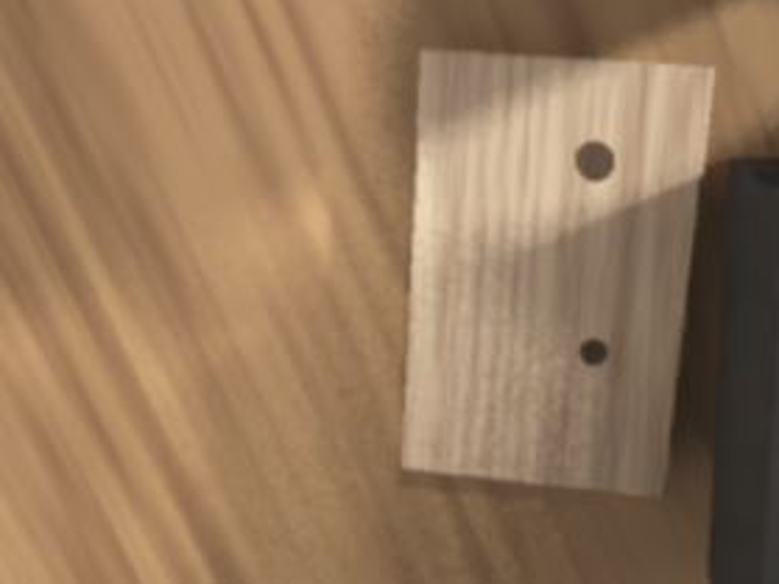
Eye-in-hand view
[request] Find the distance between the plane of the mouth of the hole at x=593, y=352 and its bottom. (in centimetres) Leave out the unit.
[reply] 0.5
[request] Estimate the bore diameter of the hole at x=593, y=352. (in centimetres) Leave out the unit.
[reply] 0.4
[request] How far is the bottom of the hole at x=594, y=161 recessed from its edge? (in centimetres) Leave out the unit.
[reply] 0.4
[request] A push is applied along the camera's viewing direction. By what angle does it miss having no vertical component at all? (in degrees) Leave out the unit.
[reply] 73
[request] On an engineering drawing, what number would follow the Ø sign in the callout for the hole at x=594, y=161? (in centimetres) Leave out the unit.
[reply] 0.6
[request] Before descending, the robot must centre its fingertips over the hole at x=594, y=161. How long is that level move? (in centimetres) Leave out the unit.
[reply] 7.0
